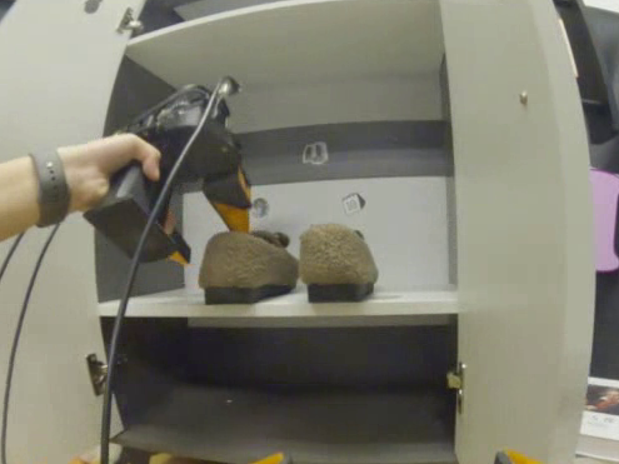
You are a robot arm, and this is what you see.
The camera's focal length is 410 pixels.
<question>Out of point (535, 156) and point (610, 369), which is closer in?</question>
<answer>It looks like point (535, 156) is nearer.</answer>
<question>Out of point (183, 323) and point (434, 434), which is closer in?</question>
<answer>It looks like point (434, 434) is nearer.</answer>
<question>Out of point (462, 377) and point (553, 61), which is closer in?</question>
<answer>It looks like point (553, 61) is nearer.</answer>
<question>Can you tell if point (63, 417) is more than 300 millimetres away from the camera? Write 1 for yes and 0 for no.</question>
<answer>1</answer>
<question>Compute the norm of the vector from point (63, 417) to point (183, 323).</question>
<answer>~356 millimetres</answer>
